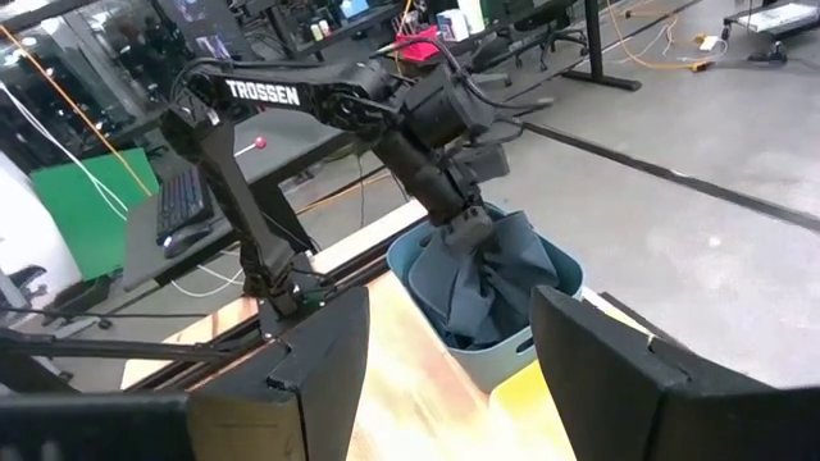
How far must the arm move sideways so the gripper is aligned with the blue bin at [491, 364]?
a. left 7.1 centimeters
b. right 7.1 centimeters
b. right 7.1 centimeters
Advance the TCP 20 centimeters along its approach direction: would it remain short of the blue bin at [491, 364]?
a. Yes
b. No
a. Yes
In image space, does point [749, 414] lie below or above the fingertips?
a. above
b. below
b. below
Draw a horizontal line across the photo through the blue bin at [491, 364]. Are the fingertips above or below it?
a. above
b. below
a. above
